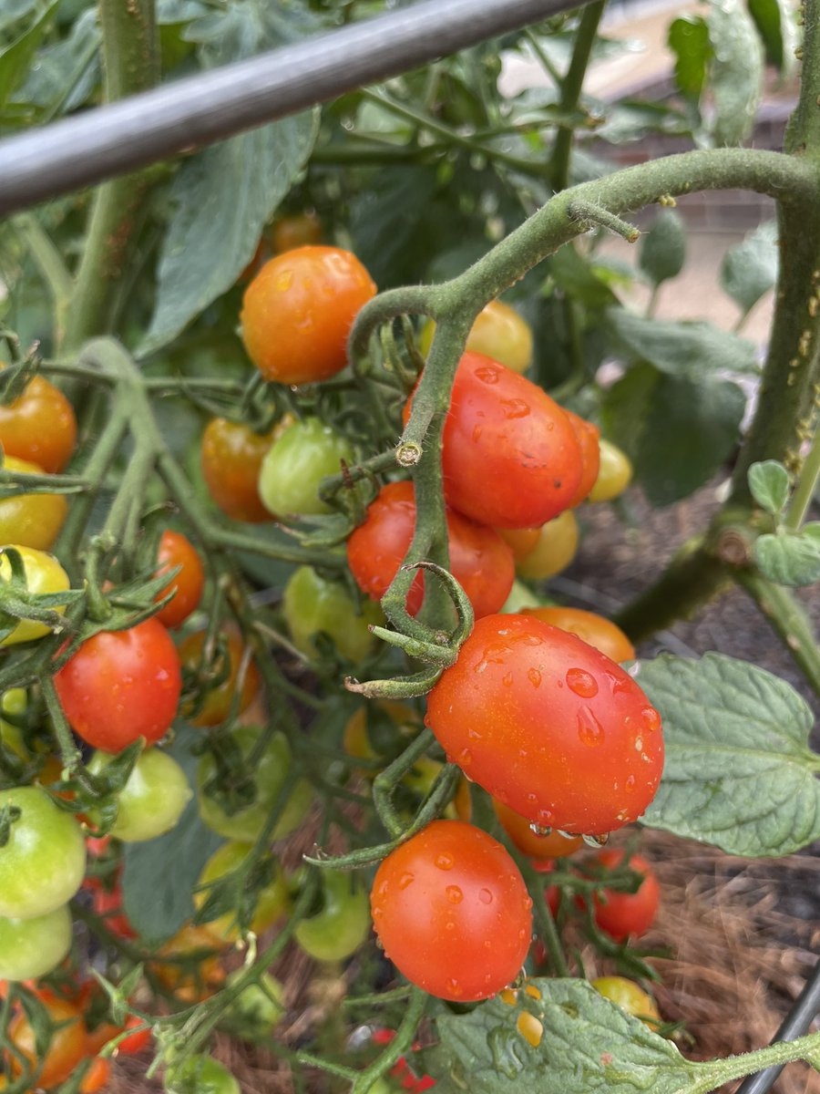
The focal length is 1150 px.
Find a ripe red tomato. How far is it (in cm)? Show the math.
Position in the image: (548, 727)
Edge pixels: (458, 658), (649, 800)
Apparent size = sqrt((649 - 458)^2 + (800 - 658)^2) = 238 px
True size ≈ 3.6 cm
Distance = focal length * true size / apparent size = 1150 * 3.6 / 238 = 17.4 cm
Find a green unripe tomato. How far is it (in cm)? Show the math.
Position in the image: (264, 789)
Edge pixels: (224, 836), (286, 739)
Apparent size = sqrt((286 - 224)^2 + (836 - 739)^2) = 115 px
True size ≈ 2.5 cm
Distance = focal length * true size / apparent size = 1150 * 2.5 / 115 = 25.0 cm
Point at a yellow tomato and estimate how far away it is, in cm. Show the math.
Position in the image: (551, 548)
Edge pixels: (529, 576), (574, 514)
Apparent size = sqrt((574 - 529)^2 + (576 - 514)^2) = 77 px
True size ≈ 1.7 cm
Distance = focal length * true size / apparent size = 1150 * 1.7 / 77 = 25.4 cm
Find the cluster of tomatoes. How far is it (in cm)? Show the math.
Position in the image: (509, 662)
Edge pixels: (351, 257), (515, 974)
Apparent size = sqrt((515 - 351)^2 + (974 - 257)^2) = 736 px
True size ≈ 11.9 cm
Distance = focal length * true size / apparent size = 1150 * 11.9 / 736 = 18.6 cm
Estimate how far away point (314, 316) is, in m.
0.212
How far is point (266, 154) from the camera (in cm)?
26.3
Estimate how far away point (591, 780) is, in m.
0.173
